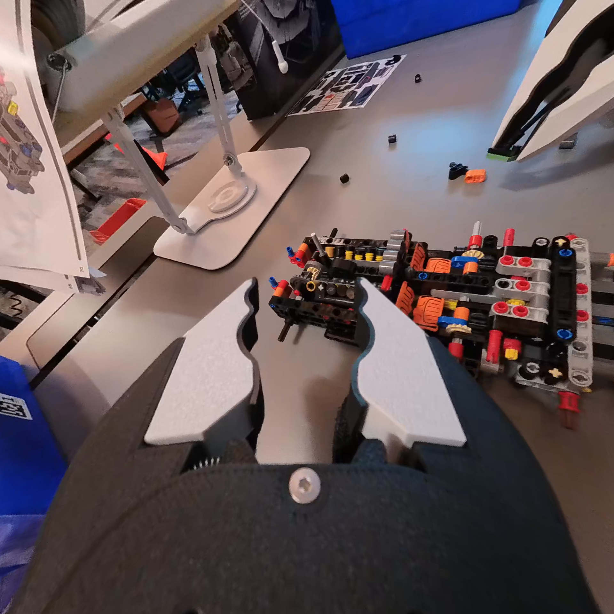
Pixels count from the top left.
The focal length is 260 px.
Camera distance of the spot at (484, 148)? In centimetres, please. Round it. 25cm.
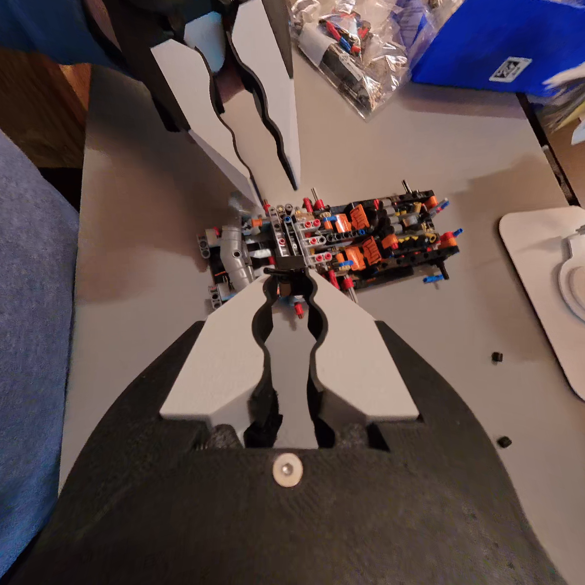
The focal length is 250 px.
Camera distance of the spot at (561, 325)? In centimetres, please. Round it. 28cm.
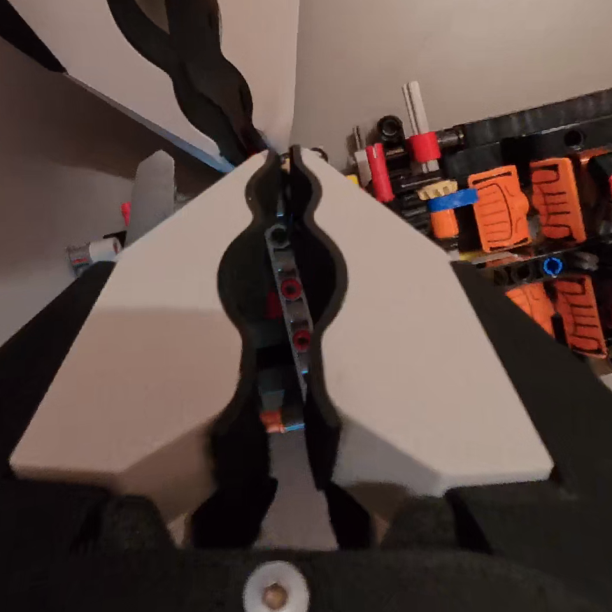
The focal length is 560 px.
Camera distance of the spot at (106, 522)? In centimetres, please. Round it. 6cm.
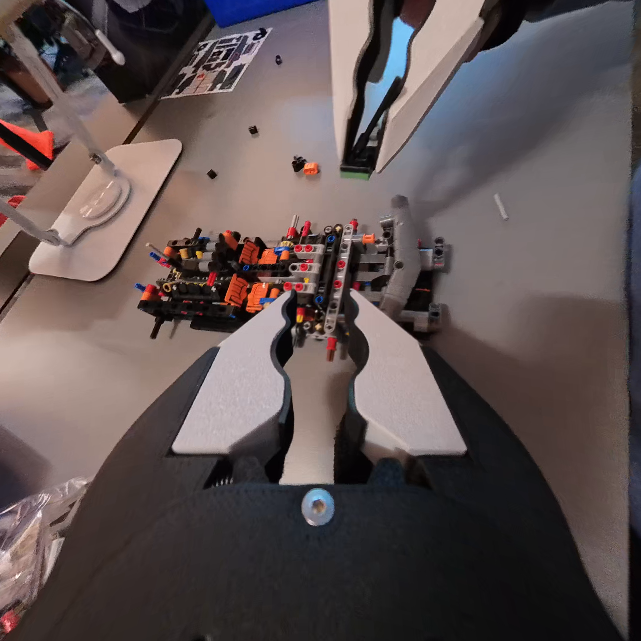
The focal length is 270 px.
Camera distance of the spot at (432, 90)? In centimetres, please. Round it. 12cm.
